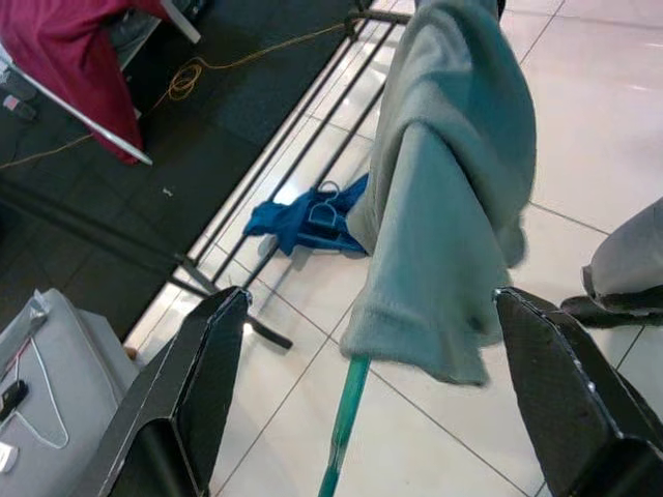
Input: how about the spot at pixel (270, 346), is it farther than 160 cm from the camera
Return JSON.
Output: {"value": false}
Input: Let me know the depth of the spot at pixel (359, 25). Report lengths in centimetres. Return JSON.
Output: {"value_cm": 148.4}
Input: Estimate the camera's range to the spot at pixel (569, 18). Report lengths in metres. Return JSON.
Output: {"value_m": 1.195}
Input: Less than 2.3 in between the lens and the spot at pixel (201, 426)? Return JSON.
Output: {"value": false}
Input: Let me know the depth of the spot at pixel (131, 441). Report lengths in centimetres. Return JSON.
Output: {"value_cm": 6.3}
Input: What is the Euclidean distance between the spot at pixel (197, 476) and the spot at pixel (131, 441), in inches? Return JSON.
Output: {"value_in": 1.0}
